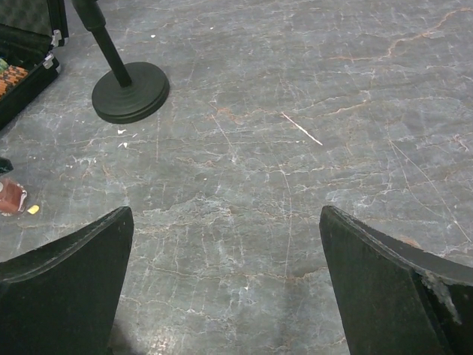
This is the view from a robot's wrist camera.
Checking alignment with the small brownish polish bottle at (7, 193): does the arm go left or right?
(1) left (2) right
1
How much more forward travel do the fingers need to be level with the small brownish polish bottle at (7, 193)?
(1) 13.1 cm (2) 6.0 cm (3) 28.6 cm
1
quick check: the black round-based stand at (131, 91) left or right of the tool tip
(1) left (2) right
1
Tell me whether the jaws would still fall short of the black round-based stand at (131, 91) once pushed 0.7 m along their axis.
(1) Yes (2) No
2
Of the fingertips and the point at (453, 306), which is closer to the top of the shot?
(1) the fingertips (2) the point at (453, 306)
1
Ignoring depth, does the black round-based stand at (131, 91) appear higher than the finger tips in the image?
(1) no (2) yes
2
